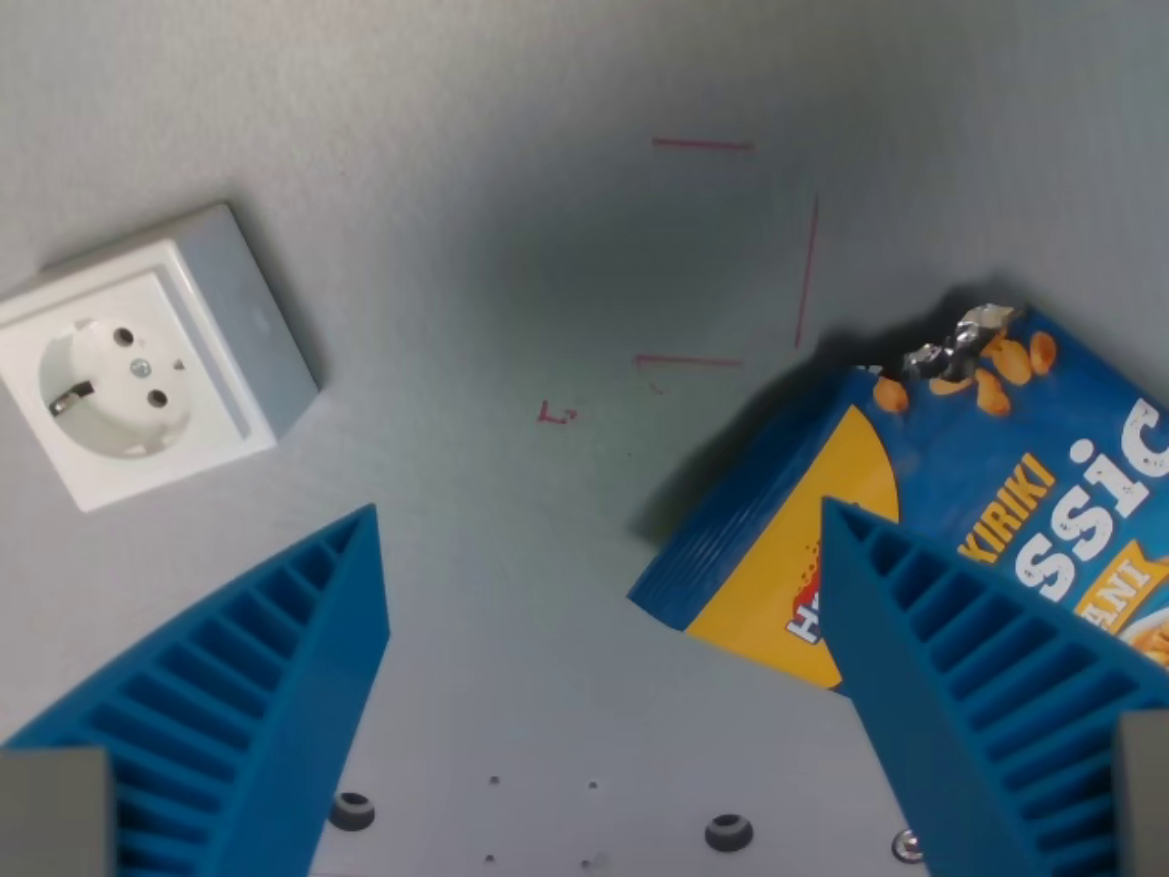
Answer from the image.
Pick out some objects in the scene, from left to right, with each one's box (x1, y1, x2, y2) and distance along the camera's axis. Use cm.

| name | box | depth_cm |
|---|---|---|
| white power socket | [0, 205, 318, 512] | 30.2 |
| blue snack bag | [630, 305, 1169, 687] | 31.1 |

